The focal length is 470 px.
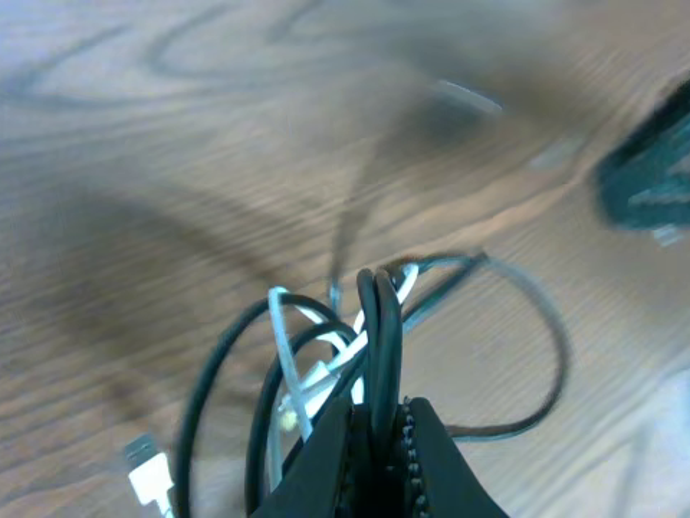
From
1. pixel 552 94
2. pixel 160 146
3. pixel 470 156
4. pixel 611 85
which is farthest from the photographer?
pixel 611 85

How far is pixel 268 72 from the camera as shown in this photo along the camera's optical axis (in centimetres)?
38.2

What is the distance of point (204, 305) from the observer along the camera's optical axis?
0.978ft

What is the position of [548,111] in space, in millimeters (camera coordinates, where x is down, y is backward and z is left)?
(-149, -455, -206)

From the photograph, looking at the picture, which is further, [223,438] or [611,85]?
[611,85]

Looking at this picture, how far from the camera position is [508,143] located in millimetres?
423

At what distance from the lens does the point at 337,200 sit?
1.156ft

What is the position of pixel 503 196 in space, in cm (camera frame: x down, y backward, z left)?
(-5.4, -39.6, -13.8)

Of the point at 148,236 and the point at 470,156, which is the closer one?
the point at 148,236

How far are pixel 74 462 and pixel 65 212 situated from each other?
0.146 metres

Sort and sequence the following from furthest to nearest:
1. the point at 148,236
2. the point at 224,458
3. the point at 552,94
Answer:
the point at 552,94
the point at 148,236
the point at 224,458

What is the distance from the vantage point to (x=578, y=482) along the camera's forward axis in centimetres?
31.2

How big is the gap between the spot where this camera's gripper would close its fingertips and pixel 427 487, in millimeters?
35

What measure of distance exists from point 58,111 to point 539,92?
0.420 meters

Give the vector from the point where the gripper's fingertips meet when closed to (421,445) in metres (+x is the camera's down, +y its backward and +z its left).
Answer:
(-0.005, 0.024, -0.005)

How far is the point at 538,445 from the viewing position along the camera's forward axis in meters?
0.316

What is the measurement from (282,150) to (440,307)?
0.167 meters

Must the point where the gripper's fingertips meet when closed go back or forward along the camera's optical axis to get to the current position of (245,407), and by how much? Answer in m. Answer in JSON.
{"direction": "forward", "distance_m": 0.185}

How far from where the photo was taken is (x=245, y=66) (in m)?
0.379

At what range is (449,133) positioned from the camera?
16.05 inches

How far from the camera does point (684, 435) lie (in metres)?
0.348

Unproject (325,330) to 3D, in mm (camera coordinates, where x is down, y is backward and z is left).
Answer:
(46, -306, 12)

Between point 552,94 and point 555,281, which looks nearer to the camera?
point 555,281

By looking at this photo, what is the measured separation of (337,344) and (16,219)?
8.12 inches

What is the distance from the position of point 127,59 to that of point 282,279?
0.203 metres

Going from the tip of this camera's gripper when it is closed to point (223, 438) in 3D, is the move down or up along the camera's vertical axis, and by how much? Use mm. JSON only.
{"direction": "down", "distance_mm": 68}

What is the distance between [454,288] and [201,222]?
18.6 cm
